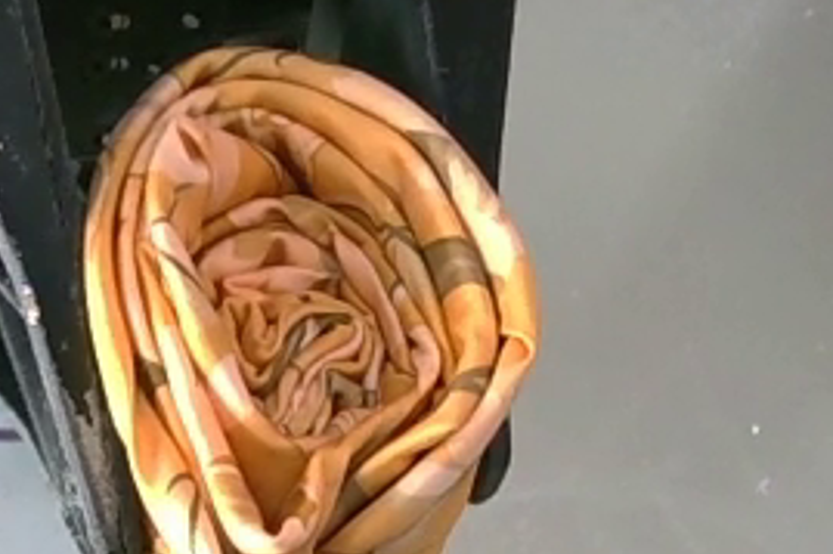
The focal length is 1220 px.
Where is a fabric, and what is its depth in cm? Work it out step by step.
Pixel: (308, 277)
Edge pixels: (91, 317), (472, 473)
Apparent size = √((472 - 91)² + (473 - 317)²) = 412 px
Actual size ≈ 4.4 cm
Distance = focal length · actual size / apparent size = 1220 · 4.4 / 412 = 13.0 cm
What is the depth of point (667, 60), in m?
0.376
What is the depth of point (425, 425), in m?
0.129
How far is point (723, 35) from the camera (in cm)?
35.9
